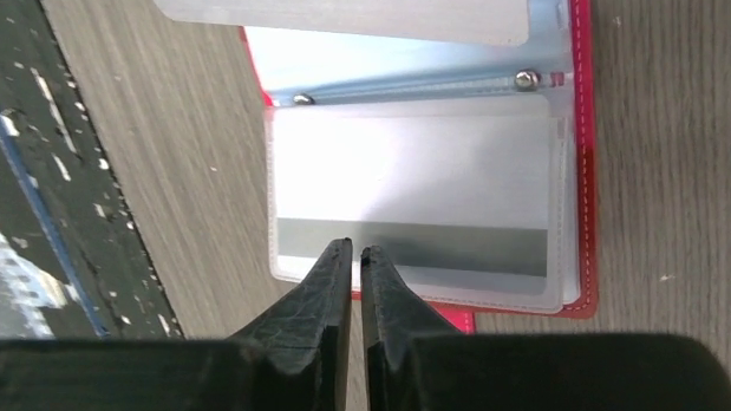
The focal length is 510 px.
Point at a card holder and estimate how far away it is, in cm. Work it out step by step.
Pixel: (431, 132)
Opposite edges: (266, 121), (591, 108)
Apparent size = √((591 − 266)² + (121 − 108)²) = 325 px
Physical size ≈ 9.8 cm
Depth = focal length × physical size ÷ apparent size = 510 × 9.8 ÷ 325 = 15.4 cm
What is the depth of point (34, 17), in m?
0.207
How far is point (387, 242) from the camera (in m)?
0.156
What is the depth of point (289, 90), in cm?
16.5
